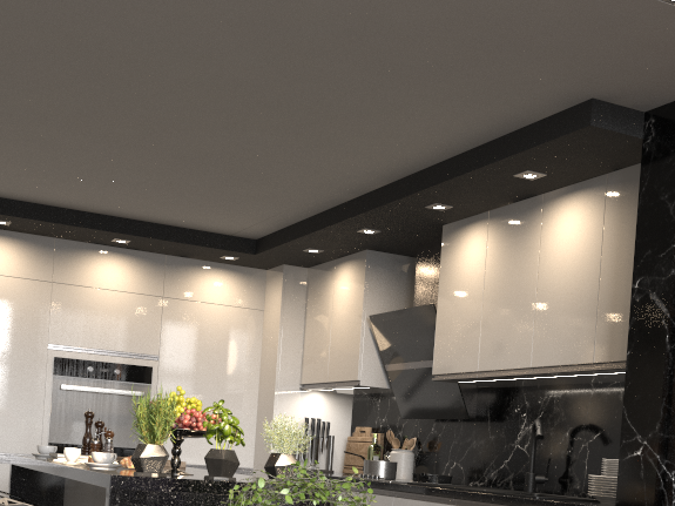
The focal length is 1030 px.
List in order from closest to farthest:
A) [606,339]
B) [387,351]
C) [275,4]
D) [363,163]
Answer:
[275,4], [606,339], [363,163], [387,351]

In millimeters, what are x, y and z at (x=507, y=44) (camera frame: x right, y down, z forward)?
(551, -659, 3552)

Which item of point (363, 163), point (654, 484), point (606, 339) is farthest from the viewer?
point (363, 163)

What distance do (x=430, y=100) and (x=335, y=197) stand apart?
1.62m

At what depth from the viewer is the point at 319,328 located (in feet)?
22.6

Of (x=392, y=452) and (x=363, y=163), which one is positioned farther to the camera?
(x=392, y=452)

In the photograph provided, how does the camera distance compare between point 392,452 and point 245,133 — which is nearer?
point 245,133

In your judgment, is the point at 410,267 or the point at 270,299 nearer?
the point at 410,267

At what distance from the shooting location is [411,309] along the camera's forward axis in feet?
19.2

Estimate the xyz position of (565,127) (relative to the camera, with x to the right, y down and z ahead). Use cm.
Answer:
(86, -46, 409)

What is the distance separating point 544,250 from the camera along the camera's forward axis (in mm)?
4822

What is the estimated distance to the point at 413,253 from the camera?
21.2 feet

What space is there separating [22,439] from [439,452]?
8.71 feet

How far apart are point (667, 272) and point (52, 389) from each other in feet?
13.8

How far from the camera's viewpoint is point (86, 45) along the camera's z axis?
12.5 ft

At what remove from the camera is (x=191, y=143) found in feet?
16.0

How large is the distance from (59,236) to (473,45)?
3883 mm

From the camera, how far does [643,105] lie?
4.01 m

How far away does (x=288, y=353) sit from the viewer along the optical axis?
7.04 meters

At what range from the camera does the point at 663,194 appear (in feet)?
12.8

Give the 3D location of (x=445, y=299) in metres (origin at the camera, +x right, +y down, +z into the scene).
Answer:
(0.57, 0.25, 5.52)

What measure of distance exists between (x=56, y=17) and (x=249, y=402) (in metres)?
4.02

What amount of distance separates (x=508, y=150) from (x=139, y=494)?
6.76 feet
